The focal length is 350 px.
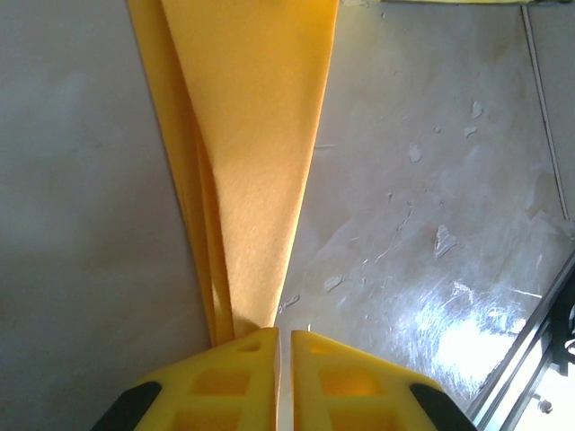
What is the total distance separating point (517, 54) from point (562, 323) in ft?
0.652

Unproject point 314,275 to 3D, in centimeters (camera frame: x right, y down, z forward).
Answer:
(1.0, 1.6, 10.2)

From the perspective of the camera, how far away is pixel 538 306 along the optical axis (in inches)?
9.11

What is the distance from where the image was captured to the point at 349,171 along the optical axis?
10.5 cm

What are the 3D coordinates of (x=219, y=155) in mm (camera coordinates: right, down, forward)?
(-13, -14, 76)

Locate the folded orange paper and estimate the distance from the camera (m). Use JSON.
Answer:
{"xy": [252, 135], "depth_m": 0.080}

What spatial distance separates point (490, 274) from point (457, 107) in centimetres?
9.0

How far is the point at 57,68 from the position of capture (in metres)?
0.059

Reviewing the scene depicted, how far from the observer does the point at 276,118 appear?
0.083 m

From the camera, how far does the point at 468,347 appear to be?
174 mm

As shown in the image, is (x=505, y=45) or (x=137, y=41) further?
(x=505, y=45)

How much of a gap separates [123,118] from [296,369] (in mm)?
59

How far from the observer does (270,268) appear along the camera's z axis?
8.9 cm

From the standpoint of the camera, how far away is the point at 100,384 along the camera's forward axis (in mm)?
70

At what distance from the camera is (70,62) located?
60 millimetres

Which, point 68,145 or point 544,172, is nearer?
point 68,145

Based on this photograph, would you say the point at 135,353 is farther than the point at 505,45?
No
